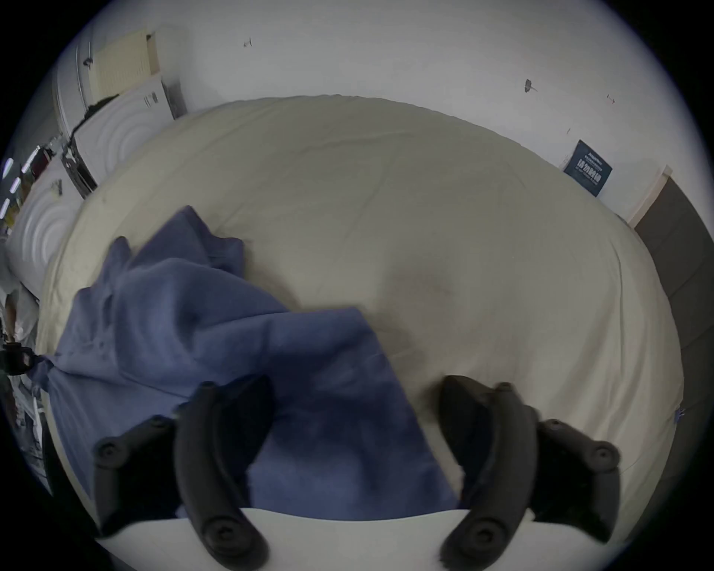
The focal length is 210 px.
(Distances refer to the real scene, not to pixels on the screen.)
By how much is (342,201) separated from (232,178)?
13.5cm

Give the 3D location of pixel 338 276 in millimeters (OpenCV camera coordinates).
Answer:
(-11, -5, 126)

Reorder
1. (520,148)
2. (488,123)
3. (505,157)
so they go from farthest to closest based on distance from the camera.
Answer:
1. (488,123)
2. (520,148)
3. (505,157)

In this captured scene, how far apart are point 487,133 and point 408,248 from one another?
1.544 feet

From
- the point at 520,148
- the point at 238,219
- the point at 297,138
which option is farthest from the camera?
the point at 520,148

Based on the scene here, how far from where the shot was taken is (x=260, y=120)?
1.021ft

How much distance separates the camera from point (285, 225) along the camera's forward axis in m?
0.147

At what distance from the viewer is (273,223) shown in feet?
0.488

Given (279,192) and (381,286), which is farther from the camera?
(279,192)

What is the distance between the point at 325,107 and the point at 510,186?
393 mm

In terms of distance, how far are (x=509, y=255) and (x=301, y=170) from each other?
206mm

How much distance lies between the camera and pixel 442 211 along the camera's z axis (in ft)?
0.529

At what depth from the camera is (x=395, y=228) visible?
0.148 meters

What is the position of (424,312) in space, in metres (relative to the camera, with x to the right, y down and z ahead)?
(0.038, 0.015, 0.116)

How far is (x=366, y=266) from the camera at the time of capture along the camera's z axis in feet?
0.428

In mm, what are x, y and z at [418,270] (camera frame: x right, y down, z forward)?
(39, -10, 130)

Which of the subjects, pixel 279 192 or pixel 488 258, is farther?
pixel 279 192

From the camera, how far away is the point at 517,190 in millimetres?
197

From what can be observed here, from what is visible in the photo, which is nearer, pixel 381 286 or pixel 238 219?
pixel 381 286

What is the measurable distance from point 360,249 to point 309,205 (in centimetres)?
6.2

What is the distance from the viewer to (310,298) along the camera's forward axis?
0.119 metres

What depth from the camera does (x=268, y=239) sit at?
140 millimetres
